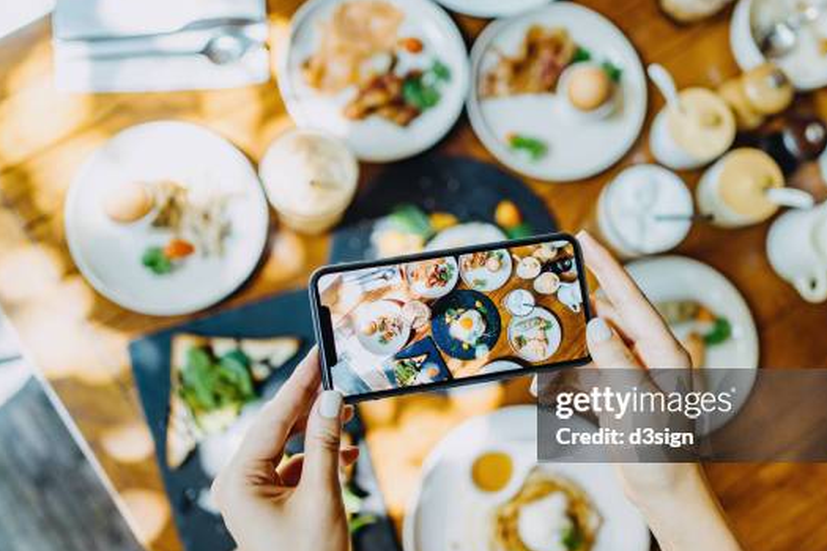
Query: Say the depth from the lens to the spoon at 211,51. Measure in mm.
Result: Roughly 1279 mm.
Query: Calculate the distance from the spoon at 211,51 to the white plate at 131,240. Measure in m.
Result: About 0.253 m.
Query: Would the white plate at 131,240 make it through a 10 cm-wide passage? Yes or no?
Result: No
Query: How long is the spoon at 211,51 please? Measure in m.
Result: Probably 0.212 m.
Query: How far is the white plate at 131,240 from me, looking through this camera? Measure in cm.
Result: It's about 124.4 cm away.
